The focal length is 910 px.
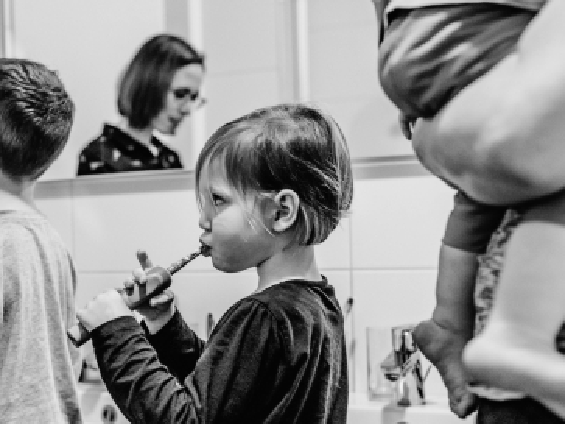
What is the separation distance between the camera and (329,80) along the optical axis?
1.69m

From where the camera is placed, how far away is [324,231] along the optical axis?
1.03 metres

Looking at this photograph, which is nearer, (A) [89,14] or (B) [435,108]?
(B) [435,108]

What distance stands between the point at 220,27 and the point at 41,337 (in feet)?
2.71

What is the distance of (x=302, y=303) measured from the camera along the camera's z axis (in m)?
0.98

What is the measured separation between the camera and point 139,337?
949 mm

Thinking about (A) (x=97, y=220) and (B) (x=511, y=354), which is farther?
(A) (x=97, y=220)

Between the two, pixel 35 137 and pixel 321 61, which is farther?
pixel 321 61

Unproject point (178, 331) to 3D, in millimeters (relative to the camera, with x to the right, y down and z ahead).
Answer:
(-127, 145, 1096)

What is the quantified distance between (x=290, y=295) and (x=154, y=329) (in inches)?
7.6

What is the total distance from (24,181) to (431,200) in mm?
692

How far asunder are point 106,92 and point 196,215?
1.16 feet

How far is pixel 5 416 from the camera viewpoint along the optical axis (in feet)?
3.70

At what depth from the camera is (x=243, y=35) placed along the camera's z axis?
69.1 inches

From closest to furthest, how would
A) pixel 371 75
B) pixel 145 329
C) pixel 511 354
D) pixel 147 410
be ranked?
1. pixel 511 354
2. pixel 147 410
3. pixel 145 329
4. pixel 371 75

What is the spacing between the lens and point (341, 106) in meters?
1.68

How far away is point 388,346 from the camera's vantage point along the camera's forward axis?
1580 millimetres

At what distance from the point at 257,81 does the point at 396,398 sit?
2.12 ft

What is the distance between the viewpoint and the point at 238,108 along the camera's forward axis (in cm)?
176

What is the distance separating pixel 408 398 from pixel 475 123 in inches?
43.7

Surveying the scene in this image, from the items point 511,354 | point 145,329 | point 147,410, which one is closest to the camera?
point 511,354

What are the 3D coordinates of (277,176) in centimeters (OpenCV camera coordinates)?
(-1, -4, 99)

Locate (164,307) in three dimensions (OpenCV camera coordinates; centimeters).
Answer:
(-14, 12, 108)
